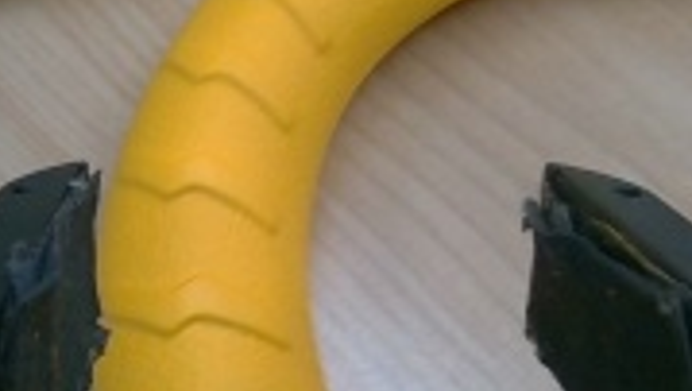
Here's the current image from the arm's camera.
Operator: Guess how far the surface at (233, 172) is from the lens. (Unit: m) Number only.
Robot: 0.153
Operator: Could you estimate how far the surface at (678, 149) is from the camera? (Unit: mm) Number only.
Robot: 216
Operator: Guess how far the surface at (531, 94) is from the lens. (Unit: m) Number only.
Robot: 0.221
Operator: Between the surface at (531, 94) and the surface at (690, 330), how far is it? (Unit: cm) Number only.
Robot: 15.1
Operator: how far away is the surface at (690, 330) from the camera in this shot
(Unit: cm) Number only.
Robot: 7.6
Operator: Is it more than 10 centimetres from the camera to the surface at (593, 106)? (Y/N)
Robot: Y
